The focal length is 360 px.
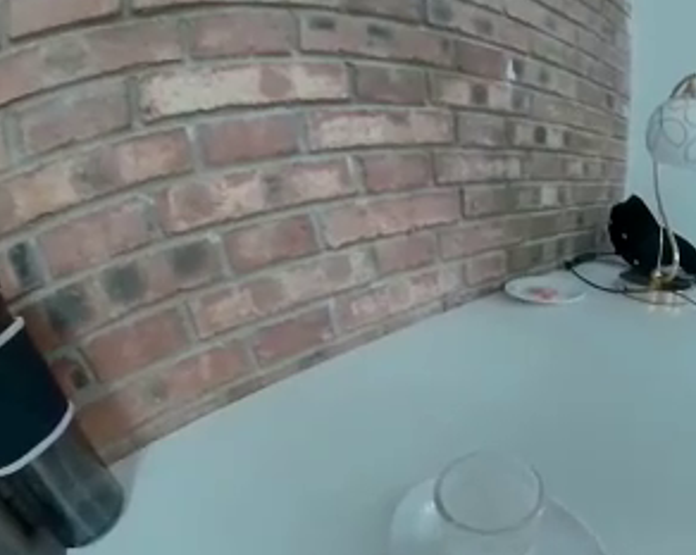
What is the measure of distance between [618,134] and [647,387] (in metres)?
0.822

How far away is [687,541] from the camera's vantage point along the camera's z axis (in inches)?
4.81

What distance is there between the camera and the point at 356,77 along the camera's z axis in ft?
1.551

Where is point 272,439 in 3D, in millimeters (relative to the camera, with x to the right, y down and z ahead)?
(-85, 160, 360)

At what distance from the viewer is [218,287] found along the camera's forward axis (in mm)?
432

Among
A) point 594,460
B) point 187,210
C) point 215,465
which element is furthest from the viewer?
point 187,210

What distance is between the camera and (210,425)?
1.354ft

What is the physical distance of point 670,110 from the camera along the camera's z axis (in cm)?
42.2

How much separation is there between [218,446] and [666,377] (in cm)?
52.5

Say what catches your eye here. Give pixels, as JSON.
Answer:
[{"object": "cup", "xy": [492, 513]}]

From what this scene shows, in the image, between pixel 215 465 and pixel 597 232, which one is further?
pixel 597 232

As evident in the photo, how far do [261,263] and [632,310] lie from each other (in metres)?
0.580

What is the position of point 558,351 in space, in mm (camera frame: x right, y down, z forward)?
(270, 85, 407)

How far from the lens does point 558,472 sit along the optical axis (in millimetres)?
223

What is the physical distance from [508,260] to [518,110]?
0.922ft

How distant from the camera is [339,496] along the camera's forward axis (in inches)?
10.42

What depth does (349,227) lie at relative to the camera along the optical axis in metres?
0.500

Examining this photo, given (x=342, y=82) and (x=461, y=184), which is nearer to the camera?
(x=342, y=82)
